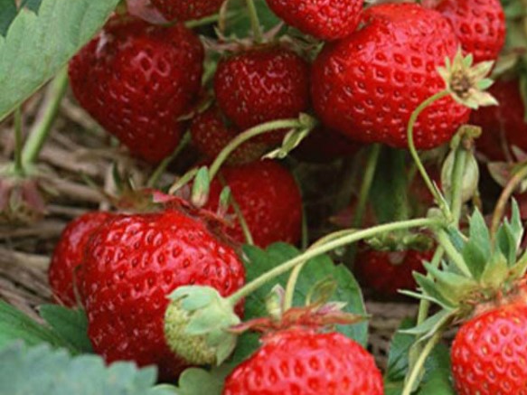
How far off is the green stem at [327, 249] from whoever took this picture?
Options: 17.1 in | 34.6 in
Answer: 17.1 in
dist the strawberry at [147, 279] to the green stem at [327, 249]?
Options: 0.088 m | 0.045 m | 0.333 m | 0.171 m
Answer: 0.045 m
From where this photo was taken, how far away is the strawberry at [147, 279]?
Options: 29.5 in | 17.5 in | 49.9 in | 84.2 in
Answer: 17.5 in
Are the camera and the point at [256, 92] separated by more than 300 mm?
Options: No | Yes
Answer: Yes
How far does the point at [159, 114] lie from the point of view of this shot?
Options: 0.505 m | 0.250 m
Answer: 0.505 m
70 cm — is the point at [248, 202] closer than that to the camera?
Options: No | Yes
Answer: Yes
